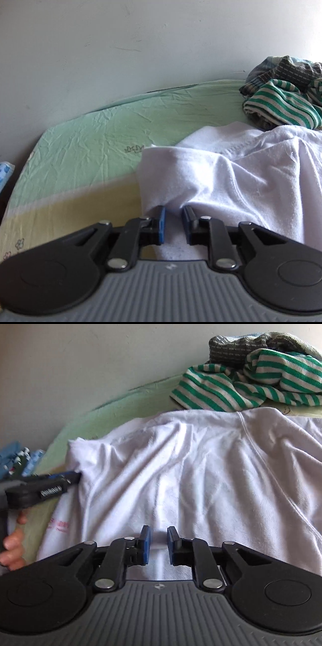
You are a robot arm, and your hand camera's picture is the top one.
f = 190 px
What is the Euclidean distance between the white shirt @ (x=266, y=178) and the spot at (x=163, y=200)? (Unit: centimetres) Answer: 10.9 centimetres
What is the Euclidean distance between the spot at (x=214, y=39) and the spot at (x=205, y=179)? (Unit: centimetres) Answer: 39.6 centimetres
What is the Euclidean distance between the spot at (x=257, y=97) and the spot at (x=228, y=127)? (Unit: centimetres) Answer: 7.7 centimetres
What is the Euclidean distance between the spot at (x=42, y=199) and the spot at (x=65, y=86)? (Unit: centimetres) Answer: 28.5 centimetres
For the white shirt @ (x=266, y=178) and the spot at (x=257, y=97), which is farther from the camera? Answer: The spot at (x=257, y=97)
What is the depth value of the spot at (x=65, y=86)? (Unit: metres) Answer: 0.376 metres
